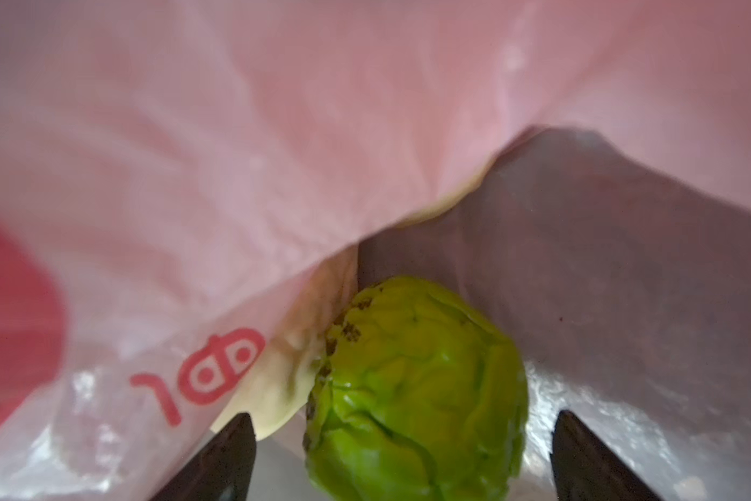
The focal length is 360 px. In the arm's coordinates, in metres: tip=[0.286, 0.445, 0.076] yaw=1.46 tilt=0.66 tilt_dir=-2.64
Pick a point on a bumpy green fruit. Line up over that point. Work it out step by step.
Bumpy green fruit: at (419, 380)
Going straight down, the gripper lands at: (397, 435)
Offset right in the picture ≈ 0.005 m
Offset up in the picture ≈ 0.013 m
Picture right, in the arm's axes = (cos(yaw), sin(yaw)) = (cos(1.46), sin(1.46)) = (0.111, 0.994)
Picture up, in the arm's axes = (-sin(yaw), cos(yaw)) = (-0.994, 0.111)
Move = offset right × picture right + offset up × picture up = 0.005 × (0.111, 0.994) + 0.013 × (-0.994, 0.111) = (-0.012, 0.006) m
New position = tip + move = (0.286, 0.445) + (-0.012, 0.006) = (0.274, 0.451) m
Distance to move = √((-0.012)² + 0.006²) = 0.013 m
Lined up to begin with (within 0.02 m)? 0.013 < 0.02, so yes
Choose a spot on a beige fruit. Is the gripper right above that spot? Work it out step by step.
Beige fruit: at (288, 363)
Going straight down, the gripper lands at: (397, 435)
Offset right in the picture ≈ -0.042 m
Offset up in the picture ≈ 0.011 m
Picture right, in the arm's axes = (cos(yaw), sin(yaw)) = (cos(1.46), sin(1.46)) = (0.111, 0.994)
Picture up, in the arm's axes = (-sin(yaw), cos(yaw)) = (-0.994, 0.111)
Move = offset right × picture right + offset up × picture up = -0.042 × (0.111, 0.994) + 0.011 × (-0.994, 0.111) = (-0.016, -0.041) m
New position = tip + move = (0.286, 0.445) + (-0.016, -0.041) = (0.270, 0.404) m
Distance to move = √((-0.016)² + (-0.041)²) = 0.044 m
Lined up (within 0.02 m)? 0.044 ≥ 0.02, so no
